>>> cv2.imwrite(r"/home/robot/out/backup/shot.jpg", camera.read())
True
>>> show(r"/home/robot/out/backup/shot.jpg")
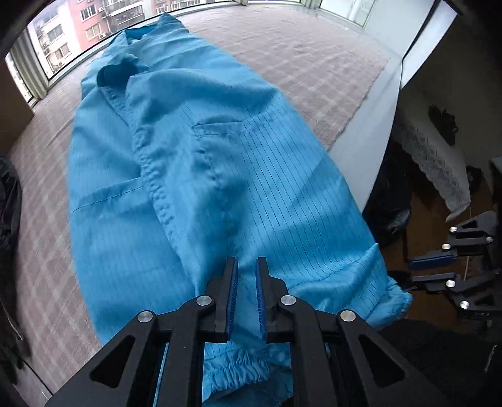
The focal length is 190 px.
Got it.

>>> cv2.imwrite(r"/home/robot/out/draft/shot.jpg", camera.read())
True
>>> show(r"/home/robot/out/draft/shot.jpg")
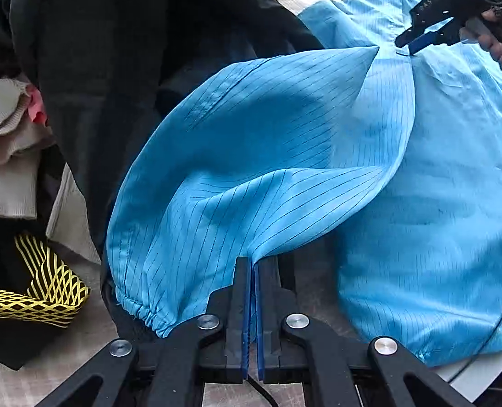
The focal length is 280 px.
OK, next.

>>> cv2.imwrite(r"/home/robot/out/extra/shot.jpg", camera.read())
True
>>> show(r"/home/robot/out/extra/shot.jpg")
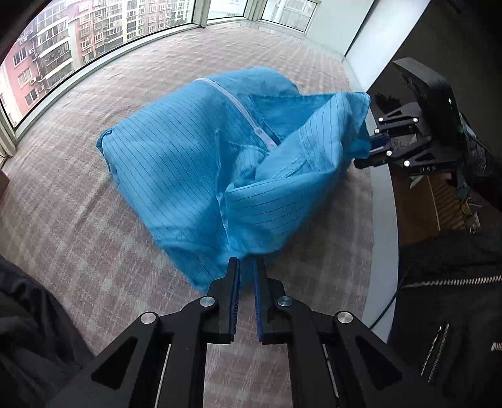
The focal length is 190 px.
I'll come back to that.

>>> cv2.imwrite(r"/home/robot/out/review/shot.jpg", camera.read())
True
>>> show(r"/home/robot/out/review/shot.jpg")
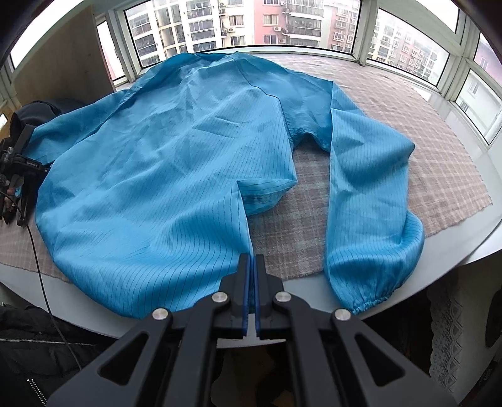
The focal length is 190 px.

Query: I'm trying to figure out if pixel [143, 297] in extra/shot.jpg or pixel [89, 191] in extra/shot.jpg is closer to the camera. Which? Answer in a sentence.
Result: Measured from the camera, the closer of pixel [143, 297] in extra/shot.jpg and pixel [89, 191] in extra/shot.jpg is pixel [143, 297] in extra/shot.jpg.
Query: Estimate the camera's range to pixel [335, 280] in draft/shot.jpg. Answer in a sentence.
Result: The distance from the camera to pixel [335, 280] in draft/shot.jpg is 21.8 centimetres.
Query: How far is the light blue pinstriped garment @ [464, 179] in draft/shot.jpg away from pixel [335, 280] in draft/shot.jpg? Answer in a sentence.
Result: The 3D distance between the light blue pinstriped garment @ [464, 179] in draft/shot.jpg and pixel [335, 280] in draft/shot.jpg comes to 19.0 centimetres.
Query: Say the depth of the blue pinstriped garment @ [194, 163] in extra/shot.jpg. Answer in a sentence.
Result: Seen from the camera, the blue pinstriped garment @ [194, 163] in extra/shot.jpg lies at a depth of 14.1 centimetres.
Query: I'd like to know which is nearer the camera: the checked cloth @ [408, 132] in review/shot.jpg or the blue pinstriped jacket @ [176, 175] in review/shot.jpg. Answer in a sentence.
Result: Of the two, the checked cloth @ [408, 132] in review/shot.jpg and the blue pinstriped jacket @ [176, 175] in review/shot.jpg, the one nearest the camera is the blue pinstriped jacket.
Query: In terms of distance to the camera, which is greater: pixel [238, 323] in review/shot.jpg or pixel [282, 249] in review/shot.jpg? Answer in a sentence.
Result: Checking pixel [238, 323] in review/shot.jpg against pixel [282, 249] in review/shot.jpg, the farther from the camera turns out to be pixel [282, 249] in review/shot.jpg.
